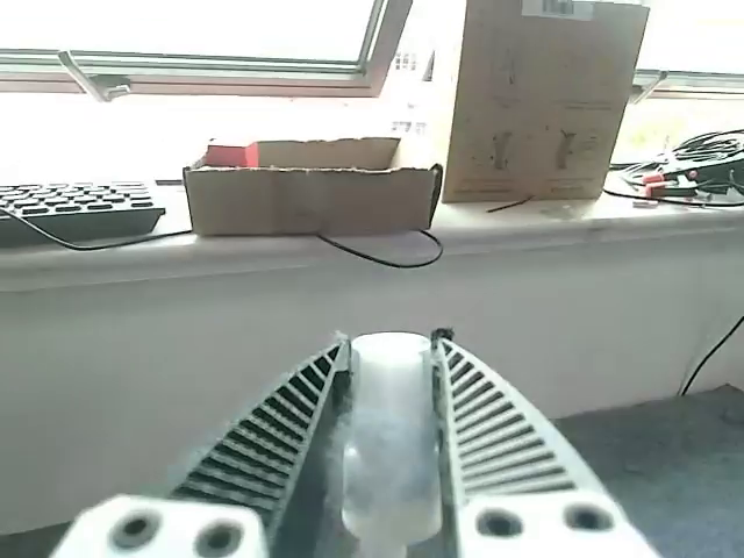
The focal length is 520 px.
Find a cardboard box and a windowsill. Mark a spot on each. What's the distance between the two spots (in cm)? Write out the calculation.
Cardboard box: pixel (342, 186), depth ≈ 38.2 cm
Windowsill: pixel (466, 229), depth ≈ 45.5 cm
Offset across the image ≈ 10.7 cm
Depth offset = 45.5 − 38.2 = 7.3 cm
Total distance = √(offset across the image² + depth offset²) = √(10.7² + 7.3²) = 13.0 cm
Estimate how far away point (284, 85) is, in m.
0.843
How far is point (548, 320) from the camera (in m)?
0.561
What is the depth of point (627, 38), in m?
0.479
